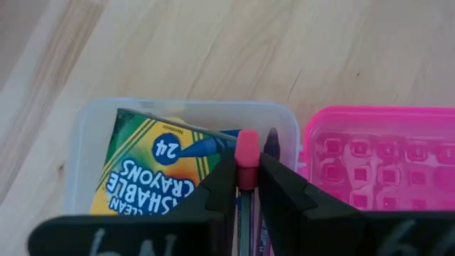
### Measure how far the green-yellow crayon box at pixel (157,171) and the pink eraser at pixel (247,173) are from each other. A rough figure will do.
48mm

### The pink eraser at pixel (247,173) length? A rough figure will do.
26mm

